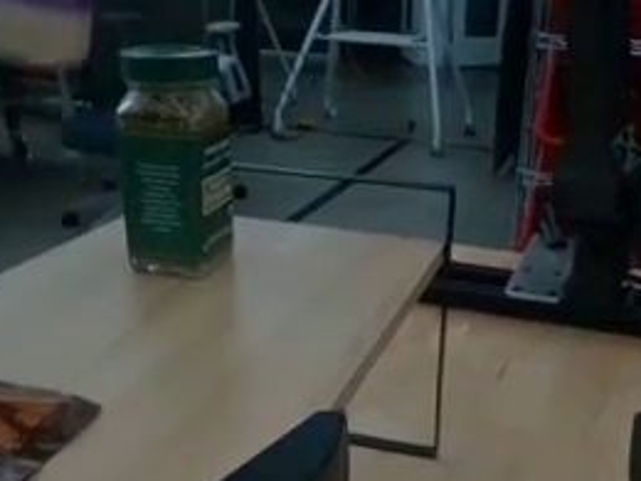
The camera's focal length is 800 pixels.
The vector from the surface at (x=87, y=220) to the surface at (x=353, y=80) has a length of 2.6 m.
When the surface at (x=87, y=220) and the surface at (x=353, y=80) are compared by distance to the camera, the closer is the surface at (x=87, y=220).
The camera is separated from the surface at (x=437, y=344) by 0.7 m.
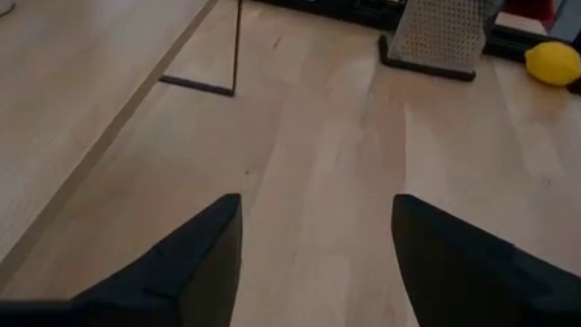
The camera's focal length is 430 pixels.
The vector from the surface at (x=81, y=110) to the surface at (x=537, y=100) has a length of 0.6 m.
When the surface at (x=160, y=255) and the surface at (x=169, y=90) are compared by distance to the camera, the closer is the surface at (x=160, y=255).
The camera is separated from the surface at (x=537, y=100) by 0.6 m.
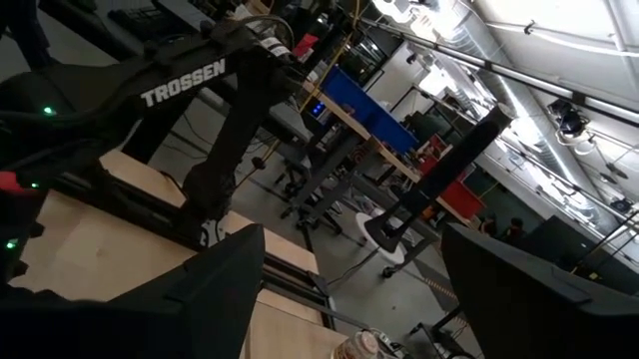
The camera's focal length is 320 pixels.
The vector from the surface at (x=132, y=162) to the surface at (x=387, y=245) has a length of 1.5 m.
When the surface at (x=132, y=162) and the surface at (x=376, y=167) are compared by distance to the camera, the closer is the surface at (x=132, y=162).
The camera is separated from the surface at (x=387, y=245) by 1.9 m.
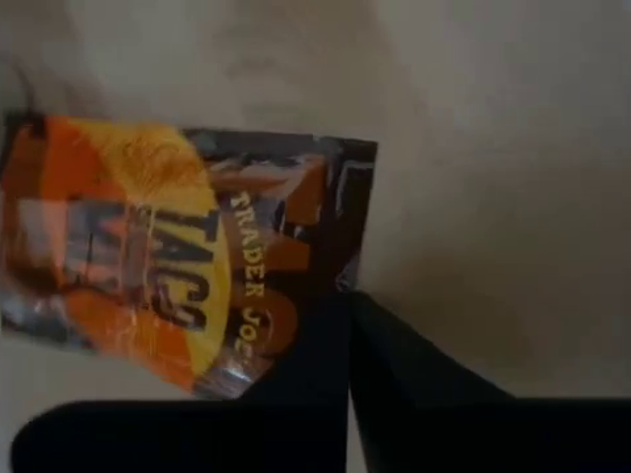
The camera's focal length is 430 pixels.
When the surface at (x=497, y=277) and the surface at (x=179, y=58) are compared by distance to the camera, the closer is the surface at (x=497, y=277).
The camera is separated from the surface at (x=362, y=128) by 0.1 m.
